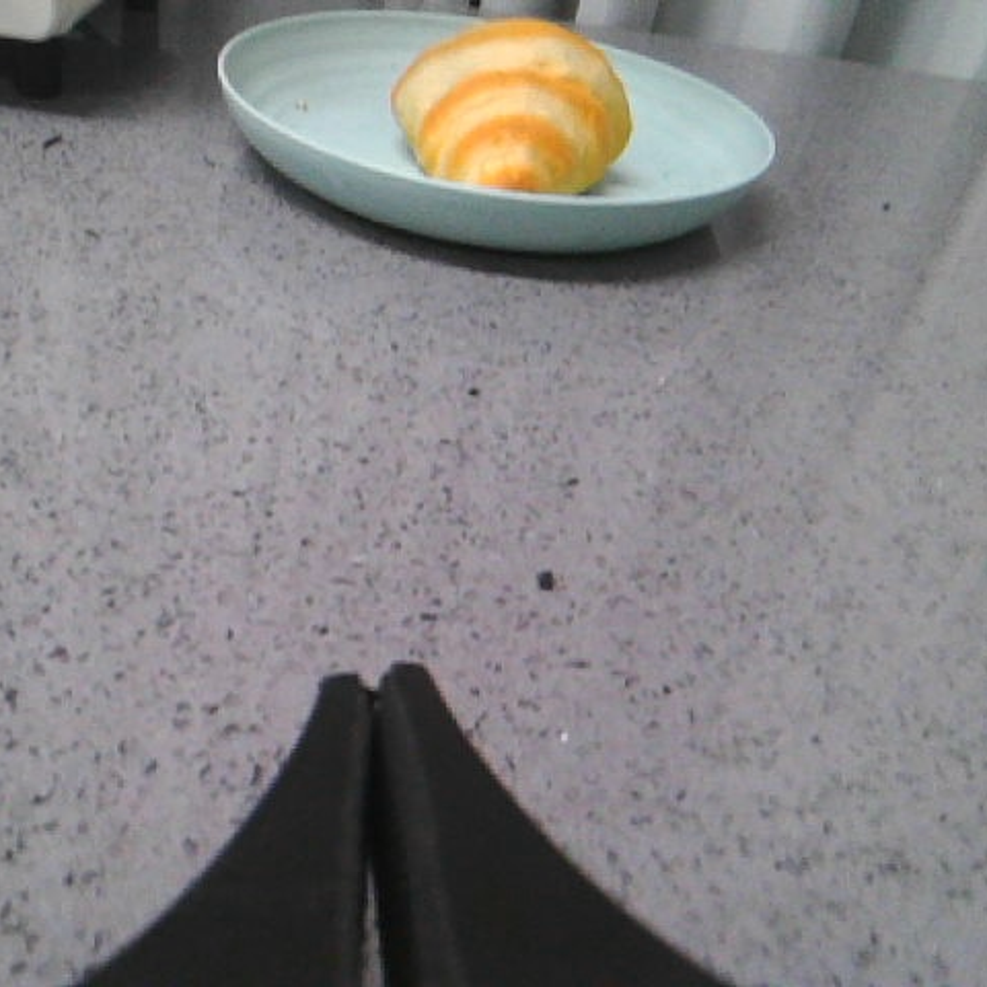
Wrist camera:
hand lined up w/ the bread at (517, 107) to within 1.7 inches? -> No.
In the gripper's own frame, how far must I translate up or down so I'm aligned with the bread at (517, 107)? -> Up by 2.6 inches.
